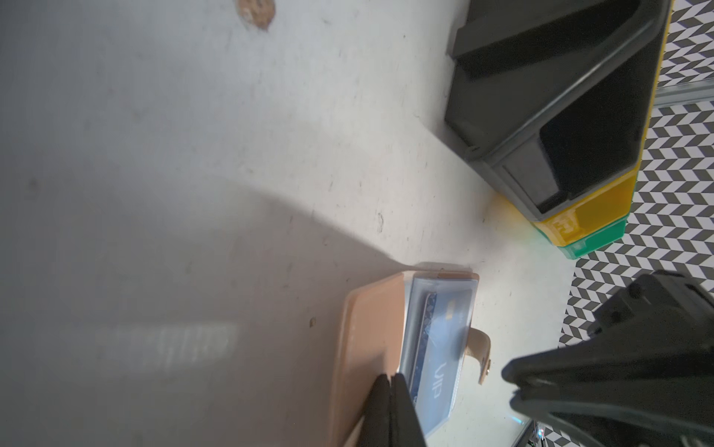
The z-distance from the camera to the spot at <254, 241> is 7.6 centimetres.
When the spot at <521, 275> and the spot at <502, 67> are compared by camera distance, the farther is the spot at <521, 275>.
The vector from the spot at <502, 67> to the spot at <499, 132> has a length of 3.2 centimetres.
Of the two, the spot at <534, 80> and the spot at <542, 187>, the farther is the spot at <542, 187>.
